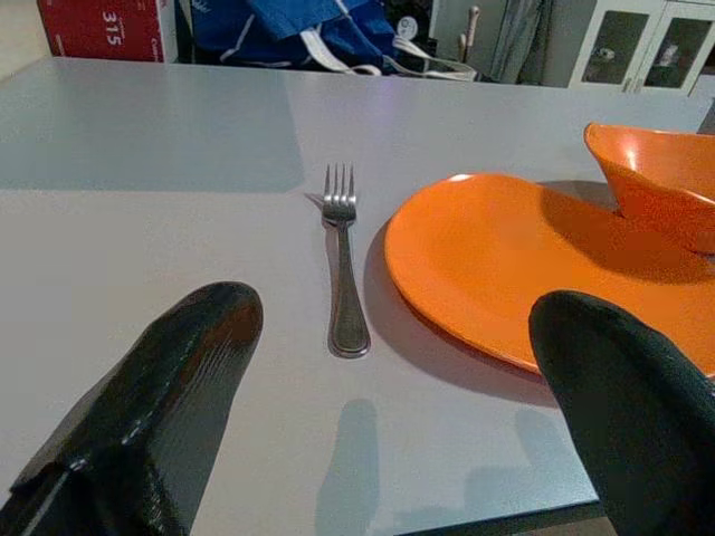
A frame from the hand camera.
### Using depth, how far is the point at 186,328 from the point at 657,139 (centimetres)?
48.0

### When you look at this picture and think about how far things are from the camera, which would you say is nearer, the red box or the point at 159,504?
point at 159,504

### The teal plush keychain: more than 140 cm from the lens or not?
no teal plush keychain in view

